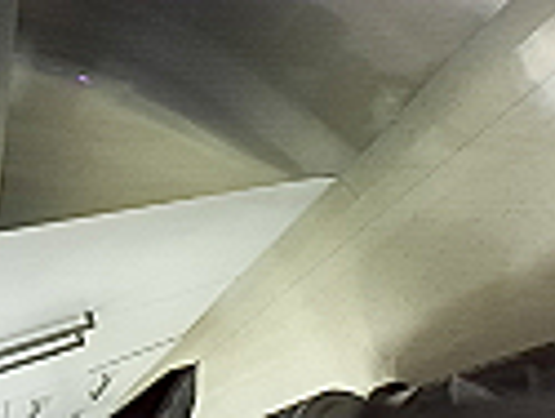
**Does the gap between the lens and point column 521, row 291 exceed 500 millimetres? Answer yes or no.**
yes

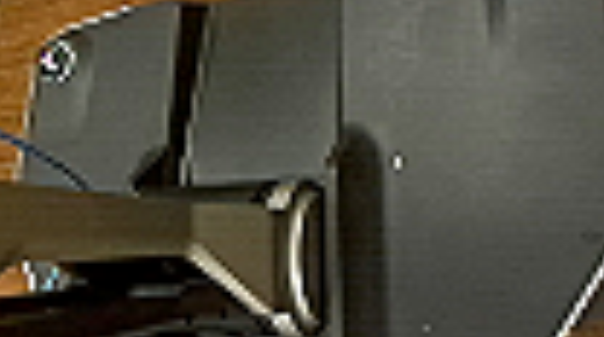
**Does the gap between the lens and point column 136, row 165 exceed 240 millimetres? Answer yes or no.**
yes

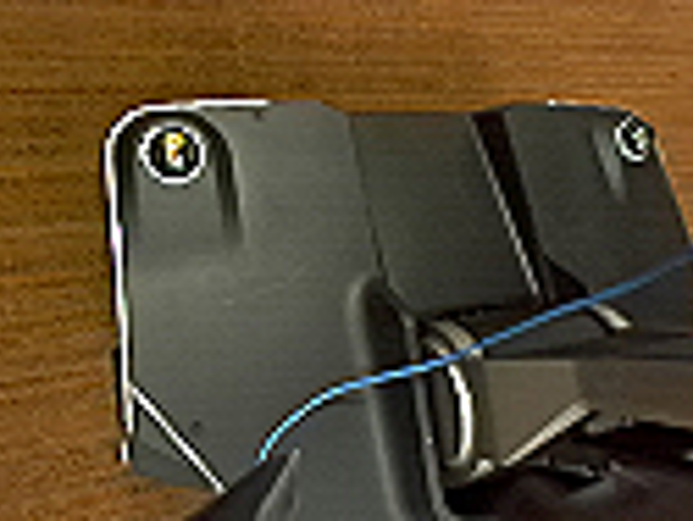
**Does the gap between the lens and point column 546, row 473 exceed 800 millimetres? Answer yes or no.**
no

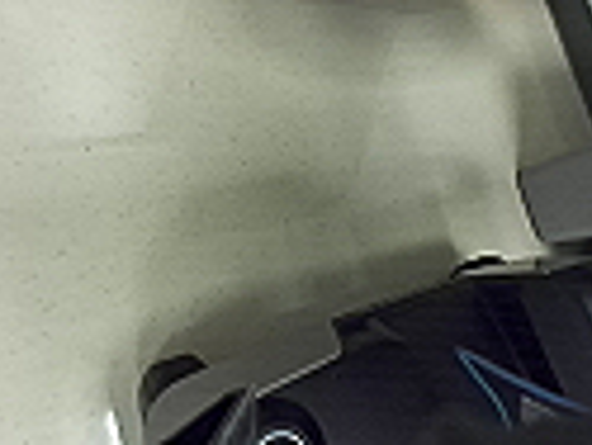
**Does the gap between the lens and point column 191, row 130 exceed 300 millimetres? Answer yes or no.**
yes

